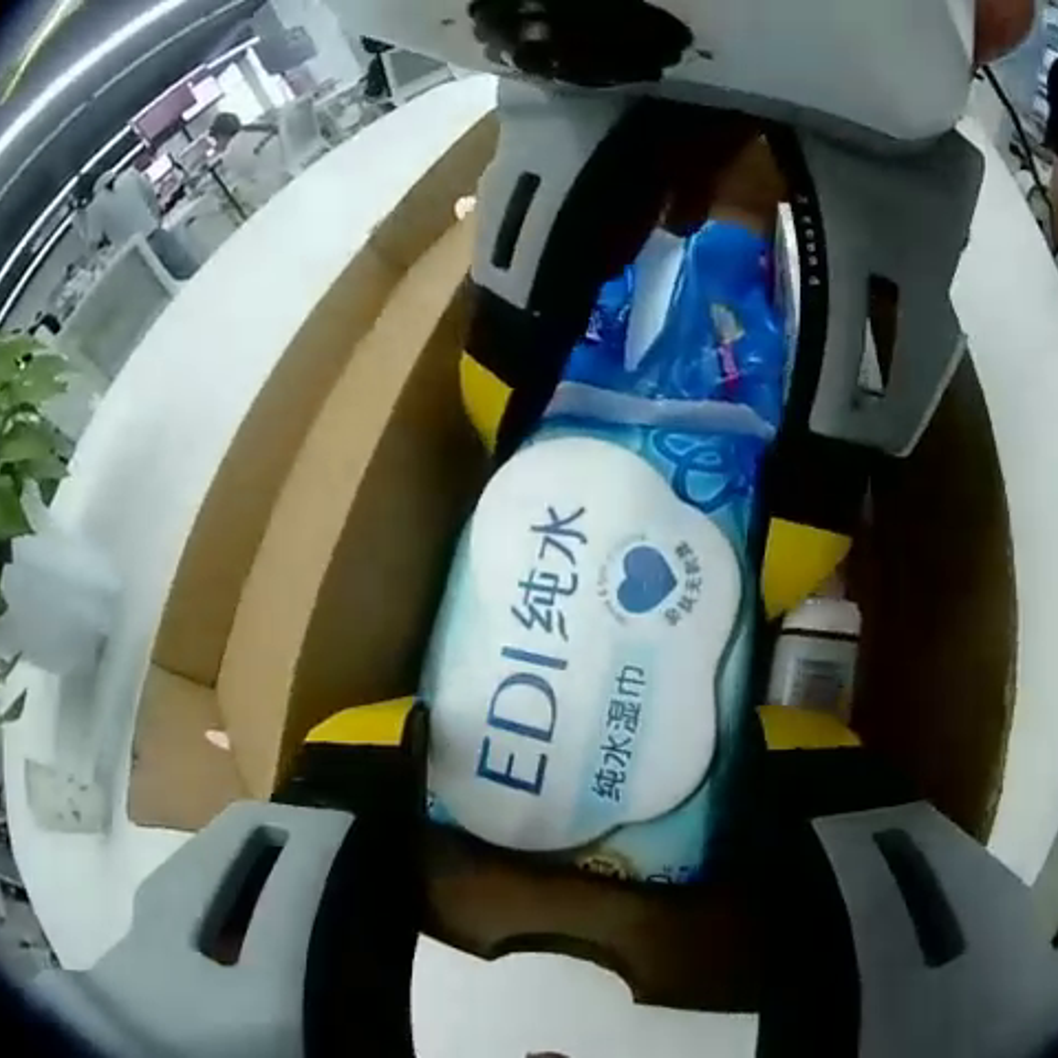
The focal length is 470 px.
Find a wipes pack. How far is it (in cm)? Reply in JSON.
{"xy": [585, 684], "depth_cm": 10.5}
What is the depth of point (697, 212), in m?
0.110
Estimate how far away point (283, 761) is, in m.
0.085
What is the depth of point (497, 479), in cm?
13.1
